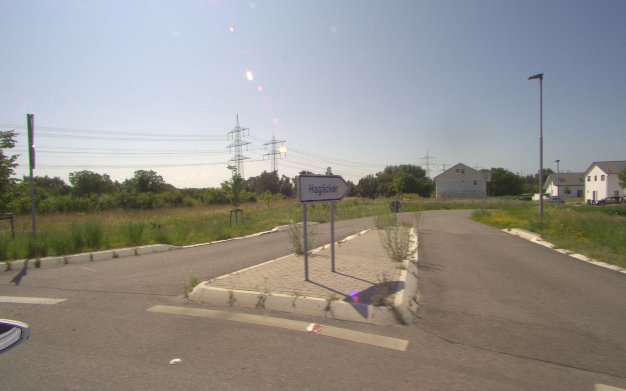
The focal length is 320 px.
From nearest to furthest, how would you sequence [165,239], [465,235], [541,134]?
1. [165,239]
2. [465,235]
3. [541,134]

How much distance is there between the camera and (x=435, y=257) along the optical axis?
318 inches

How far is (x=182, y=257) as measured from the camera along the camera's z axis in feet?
26.9

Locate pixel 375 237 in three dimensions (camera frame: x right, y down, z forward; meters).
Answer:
(2.29, 1.26, 11.84)

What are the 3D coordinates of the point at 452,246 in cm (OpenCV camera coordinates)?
(427, 133, 982)

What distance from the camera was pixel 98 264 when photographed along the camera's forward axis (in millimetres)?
7378

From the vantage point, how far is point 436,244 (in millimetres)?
10177

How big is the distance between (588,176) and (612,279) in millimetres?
81408

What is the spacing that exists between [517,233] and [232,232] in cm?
1154

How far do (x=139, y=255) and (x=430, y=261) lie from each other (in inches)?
293

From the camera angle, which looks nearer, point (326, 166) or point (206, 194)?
point (326, 166)

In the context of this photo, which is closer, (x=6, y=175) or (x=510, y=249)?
(x=510, y=249)

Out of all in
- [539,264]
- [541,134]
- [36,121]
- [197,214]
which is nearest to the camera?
[539,264]

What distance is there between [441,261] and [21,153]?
14064 mm

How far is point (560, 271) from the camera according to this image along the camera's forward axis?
656 cm

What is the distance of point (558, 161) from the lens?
30968mm

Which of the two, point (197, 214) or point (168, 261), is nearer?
point (168, 261)

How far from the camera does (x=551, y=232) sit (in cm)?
1118

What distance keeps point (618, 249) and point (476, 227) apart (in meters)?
8.96

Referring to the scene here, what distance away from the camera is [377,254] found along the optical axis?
828cm

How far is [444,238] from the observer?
11831 millimetres

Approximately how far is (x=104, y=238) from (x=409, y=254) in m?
8.75

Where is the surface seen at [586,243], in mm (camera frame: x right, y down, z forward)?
(7617, 1132, 8932)
